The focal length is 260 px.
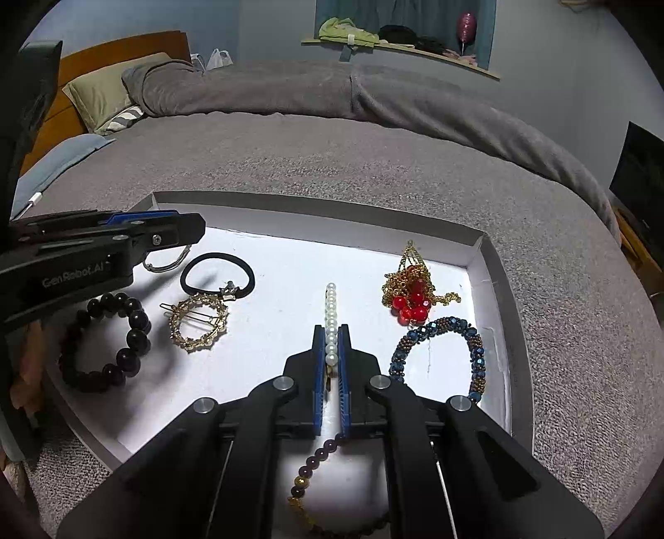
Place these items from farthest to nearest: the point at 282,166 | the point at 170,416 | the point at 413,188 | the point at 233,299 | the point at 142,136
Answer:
the point at 142,136
the point at 282,166
the point at 413,188
the point at 233,299
the point at 170,416

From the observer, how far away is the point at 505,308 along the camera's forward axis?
4.64 inches

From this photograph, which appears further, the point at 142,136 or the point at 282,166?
the point at 142,136

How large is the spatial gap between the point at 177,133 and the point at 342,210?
0.589 meters

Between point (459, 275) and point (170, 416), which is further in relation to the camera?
point (459, 275)

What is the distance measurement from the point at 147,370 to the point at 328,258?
0.142m

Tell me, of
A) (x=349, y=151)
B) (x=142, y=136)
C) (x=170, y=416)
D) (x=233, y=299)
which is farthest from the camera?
(x=142, y=136)

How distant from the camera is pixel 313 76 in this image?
0.558m

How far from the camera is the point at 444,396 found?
4.35 inches

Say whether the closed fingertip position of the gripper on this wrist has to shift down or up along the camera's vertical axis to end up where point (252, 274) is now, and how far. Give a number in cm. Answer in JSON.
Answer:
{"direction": "up", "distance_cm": 3.5}

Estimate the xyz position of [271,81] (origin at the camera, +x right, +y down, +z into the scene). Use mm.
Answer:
(-166, -546, 571)

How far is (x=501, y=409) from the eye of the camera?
0.293ft

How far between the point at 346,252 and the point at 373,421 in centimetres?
13.5

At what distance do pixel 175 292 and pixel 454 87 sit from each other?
4.128 feet

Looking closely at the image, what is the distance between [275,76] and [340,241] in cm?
73.8

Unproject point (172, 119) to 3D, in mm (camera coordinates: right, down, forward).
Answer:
(-534, -521, 636)

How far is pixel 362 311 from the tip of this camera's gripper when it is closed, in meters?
0.031

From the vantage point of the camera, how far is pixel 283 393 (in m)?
0.073

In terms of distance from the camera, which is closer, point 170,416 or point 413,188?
point 170,416

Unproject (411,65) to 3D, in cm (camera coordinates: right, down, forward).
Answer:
(65.1, -162.5, 144.4)

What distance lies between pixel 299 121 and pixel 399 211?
0.457 metres

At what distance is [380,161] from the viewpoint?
33.1 centimetres

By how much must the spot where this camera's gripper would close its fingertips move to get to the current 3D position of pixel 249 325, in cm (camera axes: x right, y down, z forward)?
(-4.8, -0.5, 1.2)

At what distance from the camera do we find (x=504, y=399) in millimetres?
91

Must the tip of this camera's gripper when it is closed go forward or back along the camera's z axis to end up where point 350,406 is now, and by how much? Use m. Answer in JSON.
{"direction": "back", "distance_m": 0.060}

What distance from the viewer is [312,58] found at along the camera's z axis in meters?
1.575

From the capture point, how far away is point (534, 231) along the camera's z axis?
23.4cm
